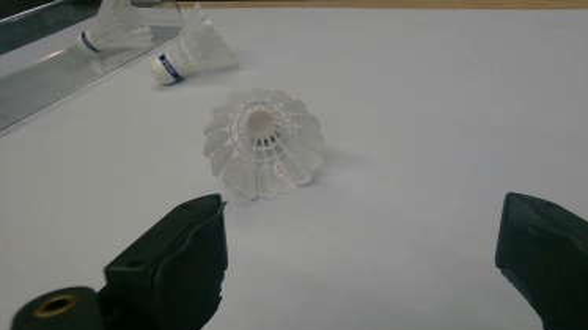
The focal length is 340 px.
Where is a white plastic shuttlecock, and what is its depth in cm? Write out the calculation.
Location: (264, 140)
Edge pixels: (211, 159), (318, 126)
Span in the image = sqrt((318 - 211)**2 + (159 - 126)**2) = 112 px
Real span ~ 6.1 cm
Distance from the camera = focal length * real span / span in the image = 340 * 6.1 / 112 = 18.5 cm
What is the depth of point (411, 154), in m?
0.213
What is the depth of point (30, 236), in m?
0.204
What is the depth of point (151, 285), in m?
0.061
